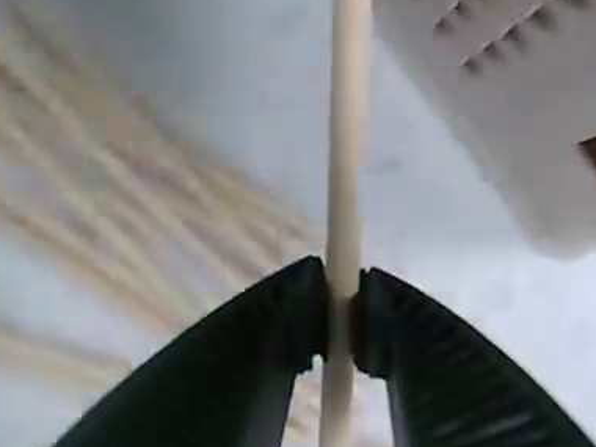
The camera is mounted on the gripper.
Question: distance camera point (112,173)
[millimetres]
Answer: approx. 238 millimetres

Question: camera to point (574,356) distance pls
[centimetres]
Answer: approx. 26.9 centimetres

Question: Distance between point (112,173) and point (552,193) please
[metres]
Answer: approx. 0.148 metres

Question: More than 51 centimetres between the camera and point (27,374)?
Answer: no

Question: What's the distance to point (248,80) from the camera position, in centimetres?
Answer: approx. 24.7 centimetres

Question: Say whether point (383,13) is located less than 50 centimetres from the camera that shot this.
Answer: yes

